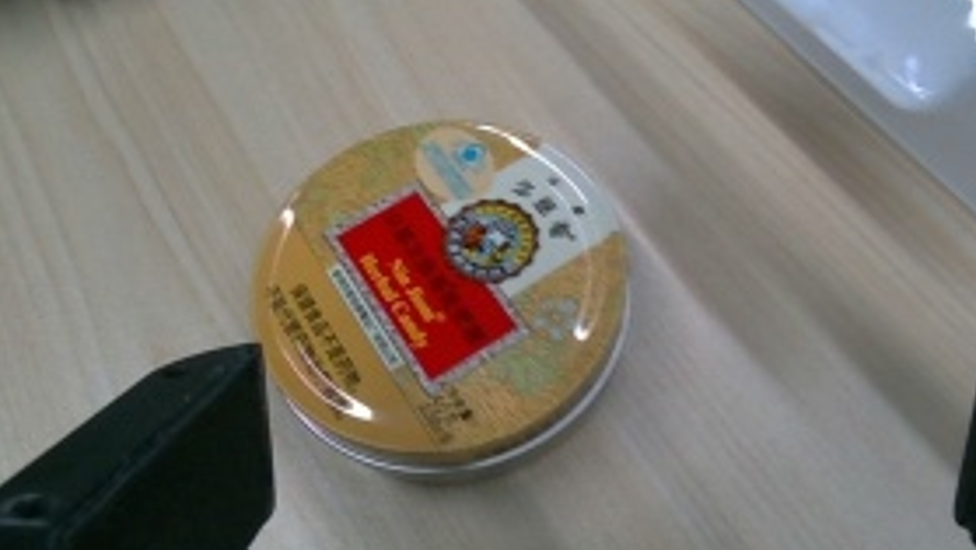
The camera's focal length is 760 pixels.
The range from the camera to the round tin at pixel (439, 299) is 0.14 meters.
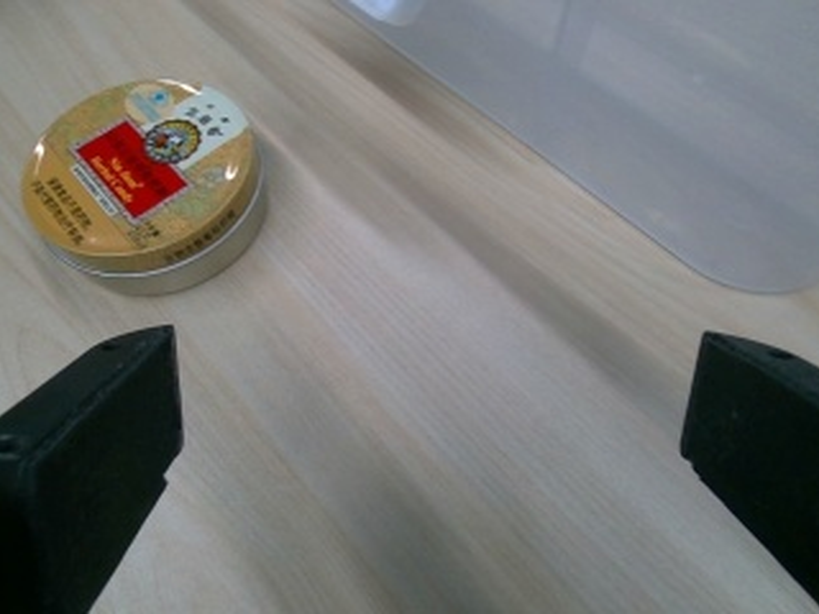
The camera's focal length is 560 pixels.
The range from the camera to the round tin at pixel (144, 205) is 0.16 meters.
